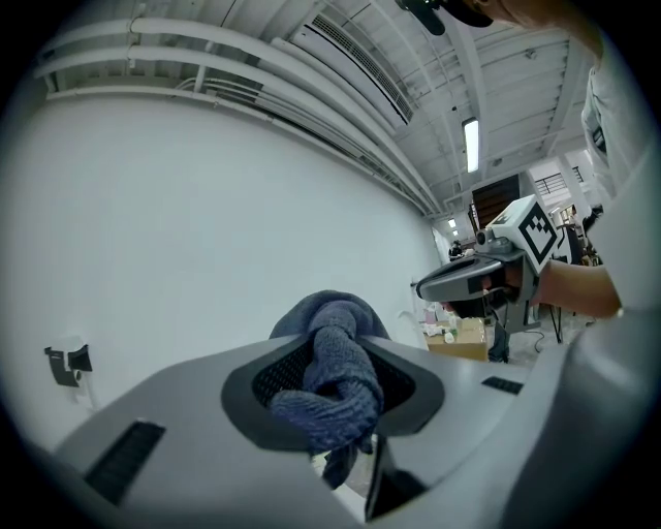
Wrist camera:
(1) Is pixel <304, 163> or pixel <209, 335> the nearer one?
Solution: pixel <209, 335>
(2) Looking at this photo, is pixel <281, 166> or pixel <228, 174> farther from where the picture was taken?
Solution: pixel <281, 166>
(3) Relative to the camera, is pixel <301, 275> nearer than pixel <466, 206>? Return a boolean.
Solution: true
